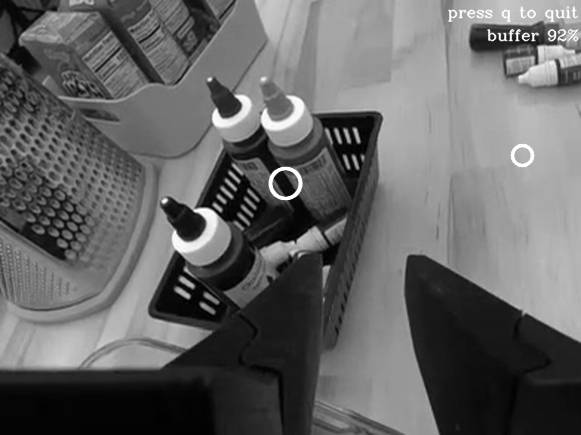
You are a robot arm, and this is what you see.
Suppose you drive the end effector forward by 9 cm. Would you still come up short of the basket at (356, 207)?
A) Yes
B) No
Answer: A)
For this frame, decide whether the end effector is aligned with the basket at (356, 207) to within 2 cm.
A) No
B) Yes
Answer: A)
